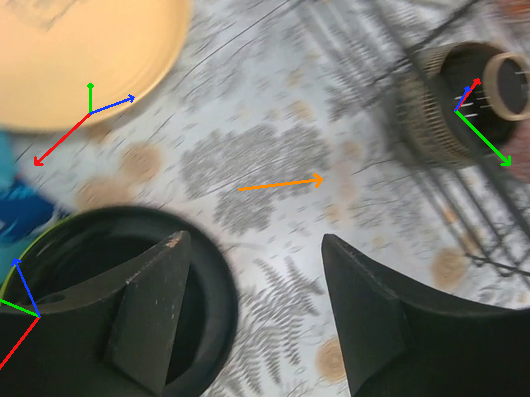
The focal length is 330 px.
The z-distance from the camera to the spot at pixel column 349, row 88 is 11.9 in.
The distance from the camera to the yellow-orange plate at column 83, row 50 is 9.2 in.
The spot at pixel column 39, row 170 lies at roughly 9.0 in from the camera.
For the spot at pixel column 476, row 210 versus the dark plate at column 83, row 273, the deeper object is the spot at pixel column 476, row 210.
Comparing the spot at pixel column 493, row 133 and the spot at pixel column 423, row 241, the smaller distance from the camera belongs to the spot at pixel column 493, row 133.
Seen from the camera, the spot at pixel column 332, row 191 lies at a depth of 11.5 in.
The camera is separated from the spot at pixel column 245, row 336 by 10.5 in.
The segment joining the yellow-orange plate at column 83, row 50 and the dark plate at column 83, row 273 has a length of 6.3 in.
